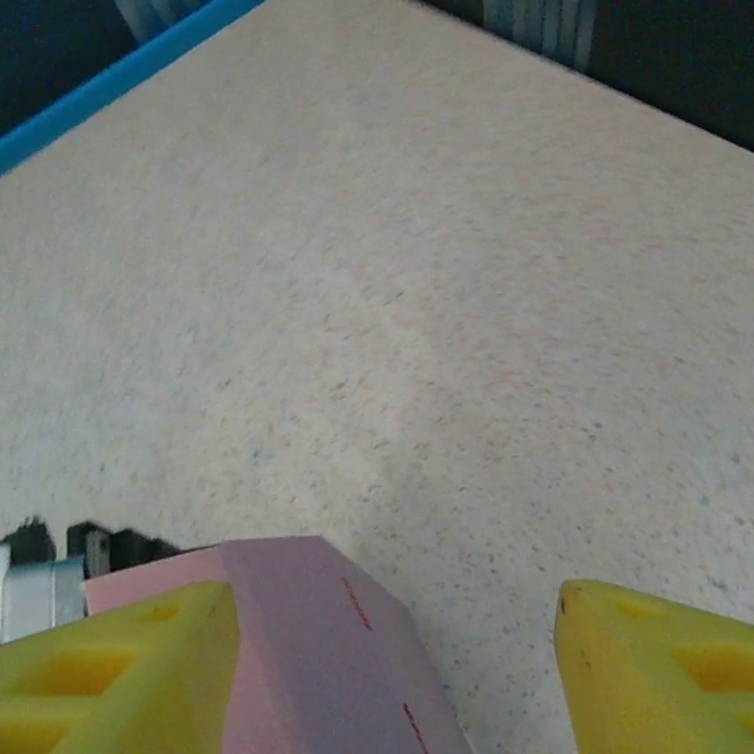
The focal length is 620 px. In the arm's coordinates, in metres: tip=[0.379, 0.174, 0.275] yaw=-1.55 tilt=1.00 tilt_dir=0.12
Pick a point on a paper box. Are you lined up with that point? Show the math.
Paper box: pixel (311, 630)
Going straight down, the gripper lands at: (474, 705)
Offset right in the picture ≈ -0.039 m
Offset up in the picture ≈ 0.012 m
Picture right, in the arm's axes = (cos(yaw), sin(yaw)) = (cos(-1.55), sin(-1.55)) = (0.021, -1.000)
Picture up, in the arm's axes = (-sin(yaw), cos(yaw)) = (1.000, 0.021)
Move = offset right × picture right + offset up × picture up = -0.039 × (0.021, -1.000) + 0.012 × (1.000, 0.021) = (0.011, 0.039) m
New position = tip + move = (0.379, 0.174) + (0.011, 0.039) = (0.390, 0.213) m
Length of the move = √(0.011² + 0.039²) = 0.041 m
Lined up (within 0.02 m)? 0.041 ≥ 0.02, so no
